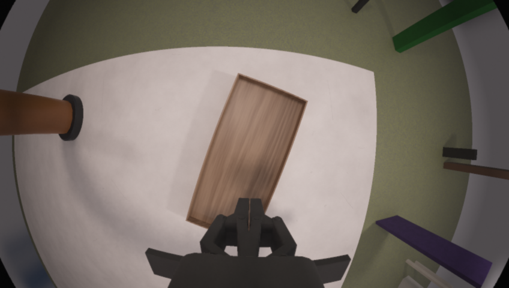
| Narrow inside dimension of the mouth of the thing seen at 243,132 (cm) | 9 |
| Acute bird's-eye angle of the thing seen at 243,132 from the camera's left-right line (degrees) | 69 |
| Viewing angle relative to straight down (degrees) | 5 |
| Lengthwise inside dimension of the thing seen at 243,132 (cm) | 21 |
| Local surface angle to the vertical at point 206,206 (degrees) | 90 |
